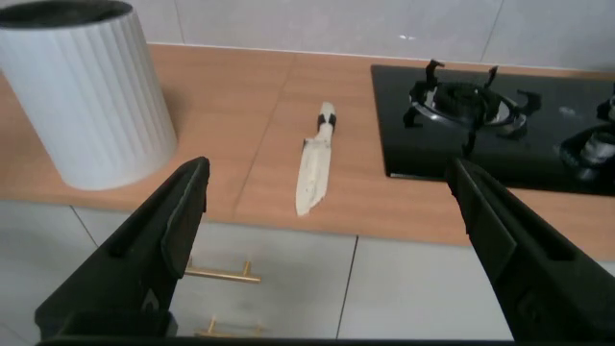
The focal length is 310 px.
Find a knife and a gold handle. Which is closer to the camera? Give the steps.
Knife: pixel (312, 181), depth ≈ 41.6 cm
Gold handle: pixel (244, 277), depth ≈ 46.6 cm
Comparison: 41.6 < 46.6
Answer: knife
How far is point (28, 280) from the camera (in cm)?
60.5
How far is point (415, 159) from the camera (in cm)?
48.0
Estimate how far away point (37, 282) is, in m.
0.606
